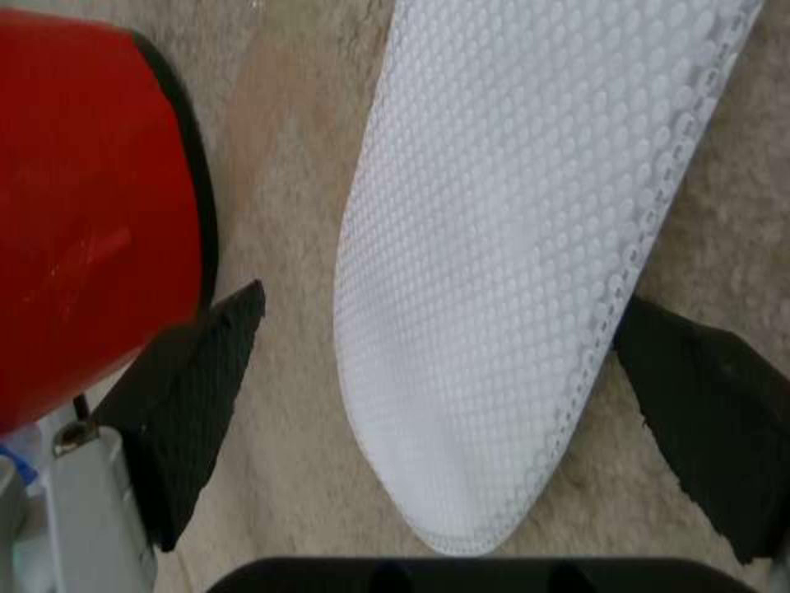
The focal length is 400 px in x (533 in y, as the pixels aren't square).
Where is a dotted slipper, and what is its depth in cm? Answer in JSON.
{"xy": [510, 248], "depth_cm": 12.4}
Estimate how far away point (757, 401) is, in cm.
6.9
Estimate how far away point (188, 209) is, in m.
0.264
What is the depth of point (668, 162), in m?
0.092
